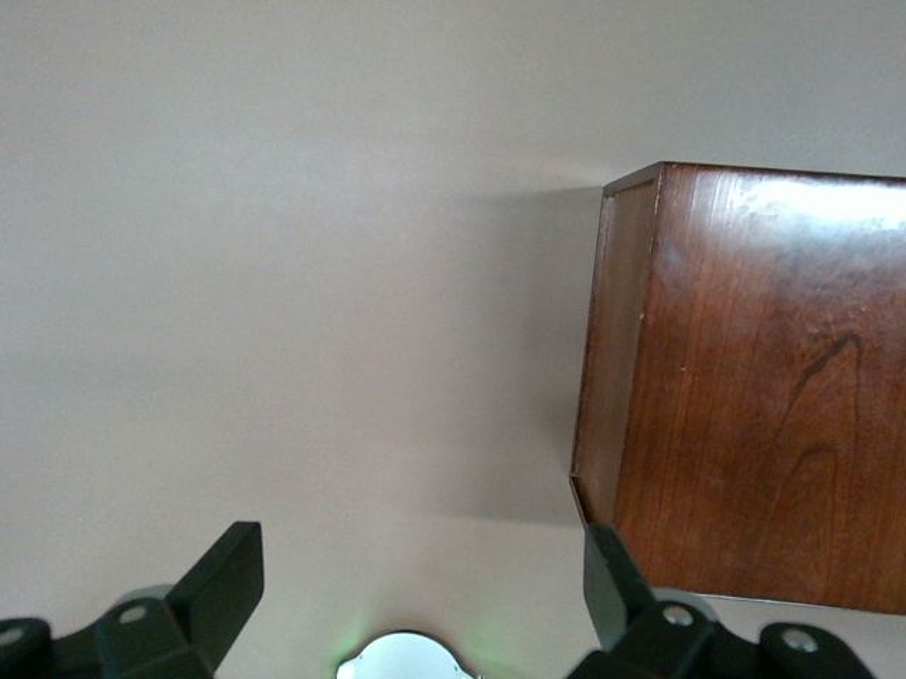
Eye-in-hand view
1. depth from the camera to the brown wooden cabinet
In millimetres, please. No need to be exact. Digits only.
424
